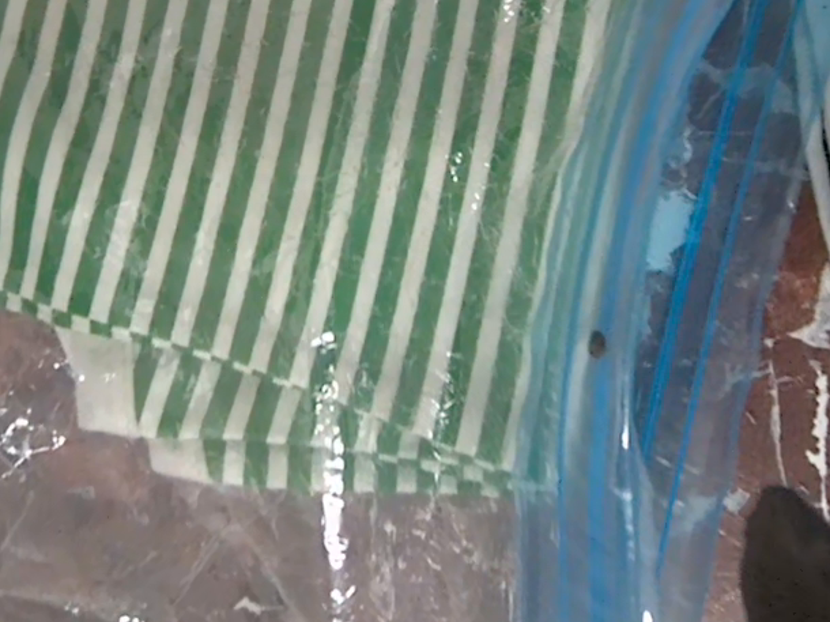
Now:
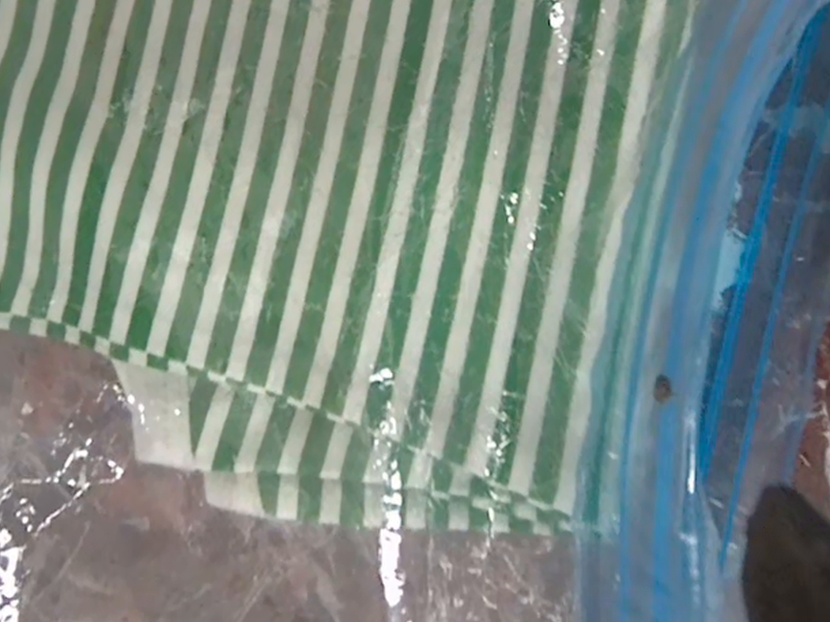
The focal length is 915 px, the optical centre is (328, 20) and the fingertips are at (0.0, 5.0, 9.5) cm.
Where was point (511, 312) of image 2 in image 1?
[459, 273]
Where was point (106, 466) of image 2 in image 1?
[48, 434]
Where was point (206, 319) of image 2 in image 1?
[150, 284]
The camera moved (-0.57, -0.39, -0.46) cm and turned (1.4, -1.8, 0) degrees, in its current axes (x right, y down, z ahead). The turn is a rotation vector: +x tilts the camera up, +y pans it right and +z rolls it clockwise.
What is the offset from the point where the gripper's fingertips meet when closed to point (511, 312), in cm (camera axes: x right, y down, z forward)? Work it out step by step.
Same point in image 1: (459, 273)
Lens distortion: small
Without the rotation = (459, 273) rotated by (-1.4, 1.8, 0) degrees = (490, 299)
Parallax in x = 490 − 511 = -21 px
Pixels from centre = 490 − 328 = 162 px
Depth = (focal length × move right − pixels from centre × move ahead) ÷ parallax = (915 × (-0.57) − 162 × (-0.46)) ÷ (-21) = (-521.55 − (-74.52)) ÷ (-21) = -447.03 ÷ (-21) = 21.3 cm
Right of the camera ≈ 4.3 cm
Down from the camera ≈ 6.4 cm
From the fingertips = (right, down, depth) − fingertips = (4.3, 6.4, 21.3) − (0.0, 5.0, 9.5) = (4.3, 1.4, 11.8) cm
Between the fingers? no
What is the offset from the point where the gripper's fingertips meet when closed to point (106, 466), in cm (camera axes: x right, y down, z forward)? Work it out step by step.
Same point in image 1: (48, 434)
Lens distortion: small
Without the rotation = (48, 434) rotated by (-1.4, 1.8, 0) degrees = (76, 457)
Parallax in x = 76 − 106 = -30 px
Pixels from centre = 76 − 328 = -252 px
Depth = (focal length × move right − pixels from centre × move ahead) ÷ parallax = (915 × (-0.57) − (-252) × (-0.46)) ÷ (-30) = (-521.55 − 115.92) ÷ (-30) = -637.47 ÷ (-30) = 21.2 cm
Right of the camera ≈ -5.2 cm
Down from the camera ≈ 9.7 cm
From the fingertips = (right, down, depth) − fingertips = (-5.2, 9.7, 21.2) − (0.0, 5.0, 9.5) = (-5.2, 4.7, 11.7) cm
Between the fingers? no
